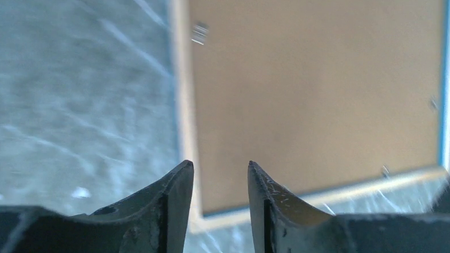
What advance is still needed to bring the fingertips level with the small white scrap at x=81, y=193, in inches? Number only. 1.1
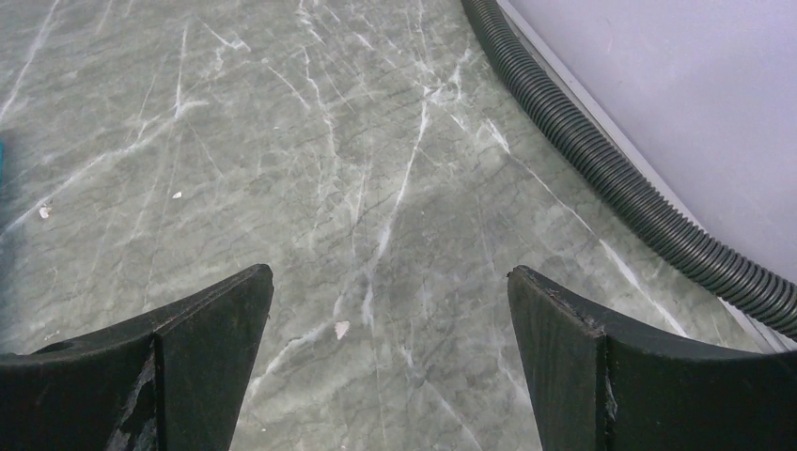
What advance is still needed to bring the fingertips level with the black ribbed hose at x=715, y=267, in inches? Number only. 1.5
